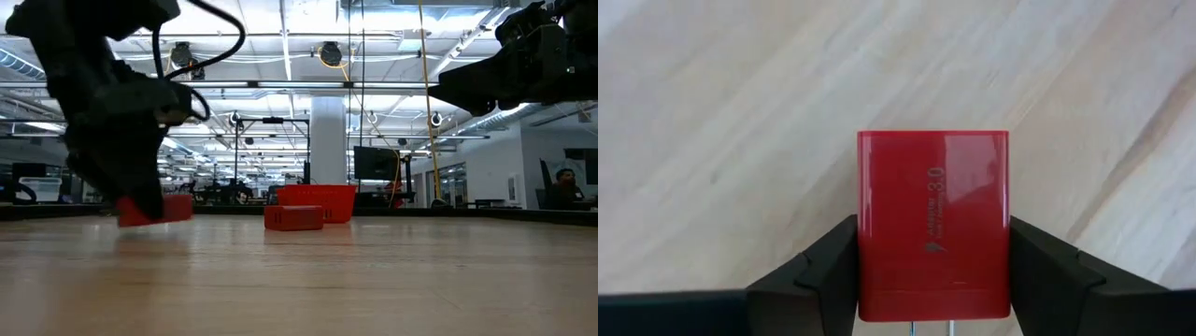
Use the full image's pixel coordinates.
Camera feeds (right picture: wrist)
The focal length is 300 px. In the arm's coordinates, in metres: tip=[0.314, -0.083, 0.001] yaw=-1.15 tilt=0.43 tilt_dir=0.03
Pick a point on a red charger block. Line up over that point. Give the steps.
Red charger block: pixel (933, 214)
Going straight down, the gripper lands at: (927, 223)
Offset right in the image: about -0.004 m
Offset up in the image: about 0.005 m
Image right, in the arm's axes = (cos(yaw), sin(yaw)) = (cos(-1.15), sin(-1.15)) = (0.408, -0.913)
Image up, in the arm's axes = (-sin(yaw), cos(yaw)) = (0.913, 0.408)
Move = offset right * image right + offset up * image up = -0.004 * (0.408, -0.913) + 0.005 * (0.913, 0.408) = (0.003, 0.006) m
New position = tip + move = (0.314, -0.083) + (0.003, 0.006) = (0.317, -0.077) m
Distance to move = sqrt(0.003^2 + 0.006^2) = 0.007 m
Already lined up (within 0.02 m)? 0.007 < 0.02, so yes
